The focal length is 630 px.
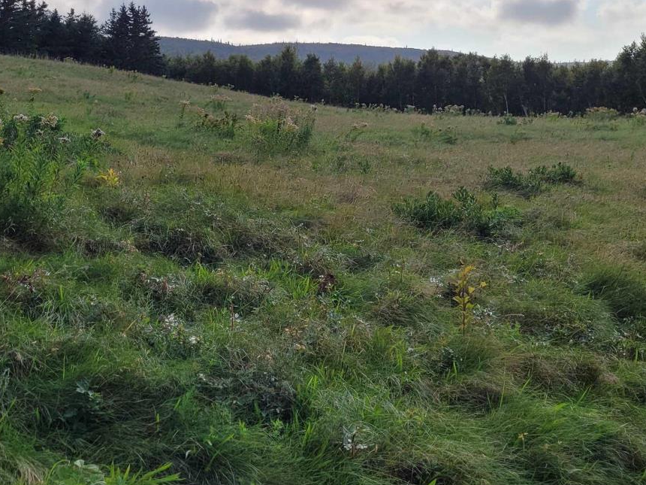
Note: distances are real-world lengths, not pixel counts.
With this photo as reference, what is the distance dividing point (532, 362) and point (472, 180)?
616 cm

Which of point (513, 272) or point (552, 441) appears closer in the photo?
point (552, 441)

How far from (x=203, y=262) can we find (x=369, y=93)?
2348 inches

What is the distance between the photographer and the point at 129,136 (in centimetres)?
1093

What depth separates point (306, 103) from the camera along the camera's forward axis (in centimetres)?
2618

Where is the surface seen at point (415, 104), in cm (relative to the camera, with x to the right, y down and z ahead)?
(887, -1359, 6118)

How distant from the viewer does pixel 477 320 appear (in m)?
5.14

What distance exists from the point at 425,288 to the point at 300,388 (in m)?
2.06

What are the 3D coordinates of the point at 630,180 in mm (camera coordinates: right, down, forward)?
(5158, -1091, 11078)

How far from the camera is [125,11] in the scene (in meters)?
55.9

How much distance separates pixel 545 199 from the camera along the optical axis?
9413mm

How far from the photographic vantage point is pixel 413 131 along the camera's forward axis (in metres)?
17.6

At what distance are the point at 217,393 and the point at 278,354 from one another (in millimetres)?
541

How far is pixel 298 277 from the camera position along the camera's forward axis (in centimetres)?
558

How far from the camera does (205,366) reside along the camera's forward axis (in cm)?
376

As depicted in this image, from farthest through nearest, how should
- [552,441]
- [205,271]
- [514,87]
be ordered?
[514,87] > [205,271] > [552,441]

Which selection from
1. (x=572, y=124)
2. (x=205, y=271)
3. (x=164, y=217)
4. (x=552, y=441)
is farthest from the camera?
(x=572, y=124)

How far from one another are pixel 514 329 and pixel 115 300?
302cm

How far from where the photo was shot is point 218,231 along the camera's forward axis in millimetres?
6046

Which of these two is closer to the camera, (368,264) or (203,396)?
(203,396)

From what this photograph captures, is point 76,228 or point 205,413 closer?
point 205,413

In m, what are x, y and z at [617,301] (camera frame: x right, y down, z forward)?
(2.64, 0.50, 6.08)

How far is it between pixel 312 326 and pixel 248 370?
830 millimetres
